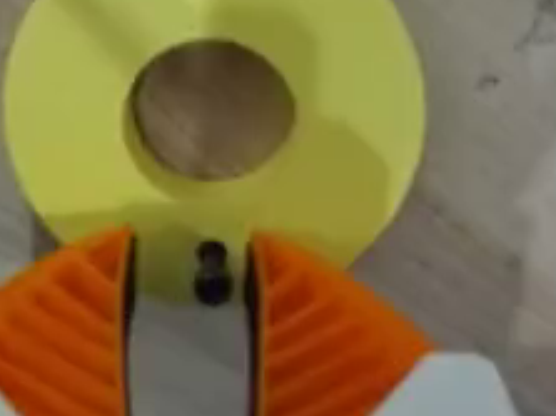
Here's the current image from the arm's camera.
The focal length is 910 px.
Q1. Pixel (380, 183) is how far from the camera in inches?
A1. 7.9 in

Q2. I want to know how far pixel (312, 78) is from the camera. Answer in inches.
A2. 7.5 in

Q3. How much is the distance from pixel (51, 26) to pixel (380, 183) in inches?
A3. 3.0 in

